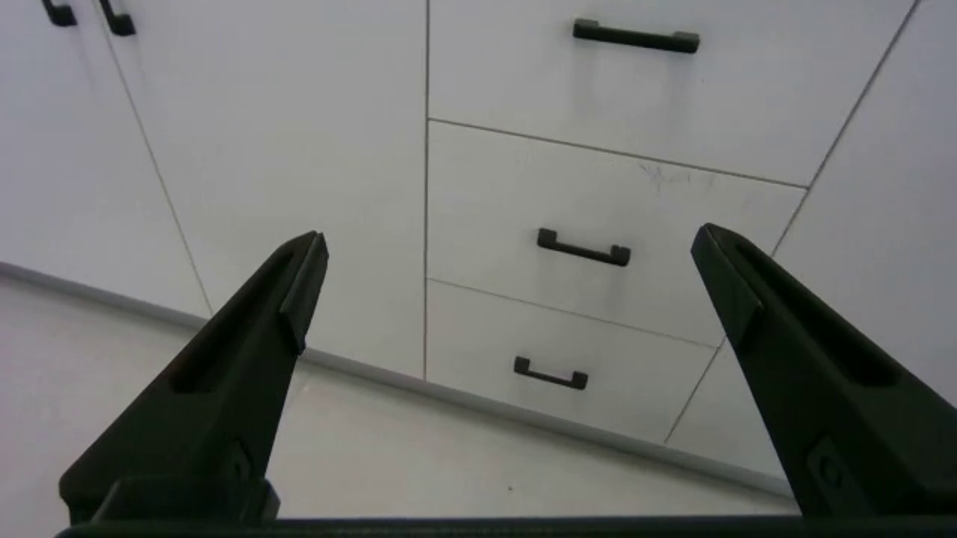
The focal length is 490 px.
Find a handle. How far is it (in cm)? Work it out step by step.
Pixel: (682, 42)
Endpoints: (573, 28), (699, 44)
Size in pixels = sqrt((699 - 573)^2 + (44 - 28)^2) = 127 px
Real size: about 10.0 cm
Depth = focal length * real size / size in pixels = 490 * 10.0 / 127 = 38.6 cm
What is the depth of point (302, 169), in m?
0.59
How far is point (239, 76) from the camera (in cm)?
54.3
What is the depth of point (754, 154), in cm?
43.9
